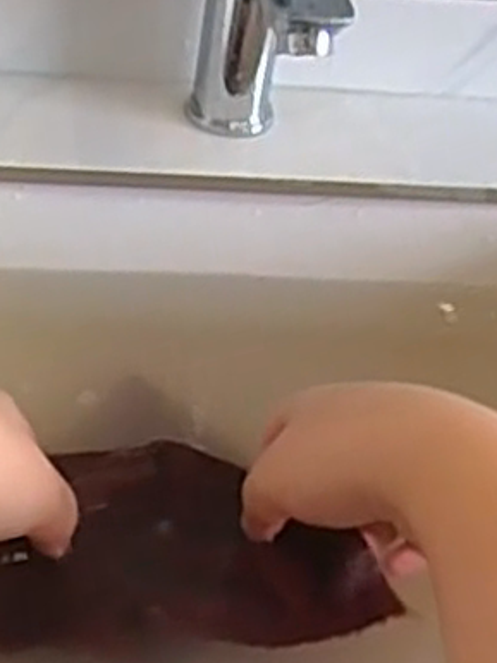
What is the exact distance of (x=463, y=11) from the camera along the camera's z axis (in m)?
0.68

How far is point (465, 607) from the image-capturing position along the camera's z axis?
37.7 cm

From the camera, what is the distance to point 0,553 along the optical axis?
484mm

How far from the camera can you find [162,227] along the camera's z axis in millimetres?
627

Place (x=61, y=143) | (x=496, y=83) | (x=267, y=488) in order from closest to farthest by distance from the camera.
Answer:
(x=267, y=488) → (x=61, y=143) → (x=496, y=83)

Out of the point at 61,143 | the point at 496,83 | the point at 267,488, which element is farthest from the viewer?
the point at 496,83

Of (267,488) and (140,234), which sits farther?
(140,234)

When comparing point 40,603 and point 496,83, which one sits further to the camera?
point 496,83

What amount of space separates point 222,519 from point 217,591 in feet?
0.12

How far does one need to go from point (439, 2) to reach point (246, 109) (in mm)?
128

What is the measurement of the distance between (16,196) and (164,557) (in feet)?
0.70

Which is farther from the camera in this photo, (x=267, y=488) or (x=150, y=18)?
(x=150, y=18)

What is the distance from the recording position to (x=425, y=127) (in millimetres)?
675

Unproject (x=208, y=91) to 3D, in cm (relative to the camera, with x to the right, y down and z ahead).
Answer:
(-2.2, -13.2, 64.6)

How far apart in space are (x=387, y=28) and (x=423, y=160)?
0.09 meters

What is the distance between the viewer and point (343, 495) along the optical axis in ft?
1.43

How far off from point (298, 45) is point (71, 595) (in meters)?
0.25

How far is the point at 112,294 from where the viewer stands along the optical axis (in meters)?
0.70

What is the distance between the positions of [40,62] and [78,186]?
0.10 m

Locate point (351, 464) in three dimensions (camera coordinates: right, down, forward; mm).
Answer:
(37, 49, 429)

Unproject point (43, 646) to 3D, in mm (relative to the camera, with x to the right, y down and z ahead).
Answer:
(-83, 128, 466)

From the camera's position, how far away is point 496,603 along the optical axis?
1.196 feet

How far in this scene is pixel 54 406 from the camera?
54.8cm
